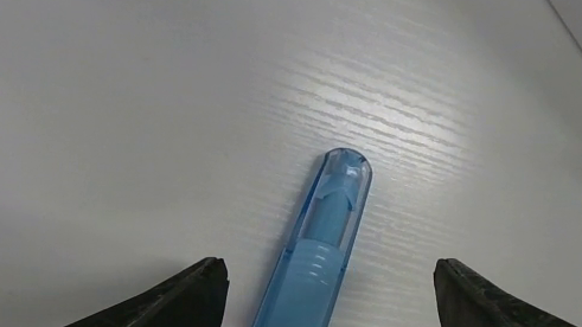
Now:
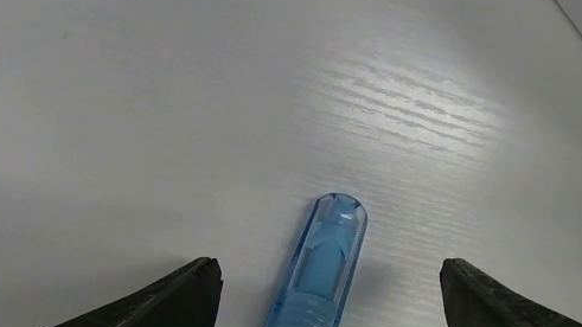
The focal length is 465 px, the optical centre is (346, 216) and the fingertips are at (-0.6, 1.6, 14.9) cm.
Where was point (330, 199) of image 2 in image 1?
[338, 153]
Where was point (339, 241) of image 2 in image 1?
[347, 191]
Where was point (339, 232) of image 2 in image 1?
[347, 183]
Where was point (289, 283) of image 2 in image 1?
[299, 231]
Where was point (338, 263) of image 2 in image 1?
[345, 213]
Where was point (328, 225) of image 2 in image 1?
[337, 177]
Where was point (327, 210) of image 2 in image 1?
[335, 163]
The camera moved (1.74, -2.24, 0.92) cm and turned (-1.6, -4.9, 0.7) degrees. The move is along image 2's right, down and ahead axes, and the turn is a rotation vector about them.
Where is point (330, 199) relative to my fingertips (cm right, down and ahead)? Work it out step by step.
Same point in image 1: (338, 153)
Lens distortion: small
With the camera's turn undone = (338, 153) rotated by (1.6, 4.9, -0.7) degrees = (377, 139)
Shift in y = 139 - 199 = -60 px
Pixels from centre = 139 - 216 = -77 px
Depth = (focal length × move down - pixels from centre × move ahead) / shift = (465 × (-2.24) - (-77) × 0.92) / (-60) = (-1041.6 - (-70.84)) / (-60) = -970.76 / (-60) = 16.2 cm
Right of the camera = (x - centre x) × depth / focal length = (330 - 346) × 16.2 / 465 = -0.6 cm
Down from the camera = (y - centre y) × depth / focal length = (199 - 216) × 16.2 / 465 = -0.6 cm
From the fingertips = (right, down, depth) - fingertips = (-0.6, -0.6, 16.2) - (-0.6, 1.6, 14.9) = (0.0, -2.2, 1.3) cm
Between the fingers? no
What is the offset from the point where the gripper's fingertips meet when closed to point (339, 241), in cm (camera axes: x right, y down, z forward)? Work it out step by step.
Same point in image 1: (347, 191)
Lens distortion: small
With the camera's turn undone = (347, 191) rotated by (1.6, 4.9, -0.7) degrees = (387, 178)
Shift in y = 178 - 241 = -63 px
Pixels from centre = 178 - 216 = -38 px
Depth = (focal length × move down - pixels from centre × move ahead) / shift = (465 × (-2.24) - (-38) × 0.92) / (-63) = (-1041.6 - (-34.96)) / (-63) = -1006.64 / (-63) = 16.0 cm
Right of the camera = (x - centre x) × depth / focal length = (339 - 346) × 16.0 / 465 = -0.2 cm
Down from the camera = (y - centre y) × depth / focal length = (241 - 216) × 16.0 / 465 = 0.9 cm
From the fingertips = (right, down, depth) - fingertips = (-0.2, 0.9, 16.0) - (-0.6, 1.6, 14.9) = (0.4, -0.7, 1.1) cm
Between the fingers? maybe
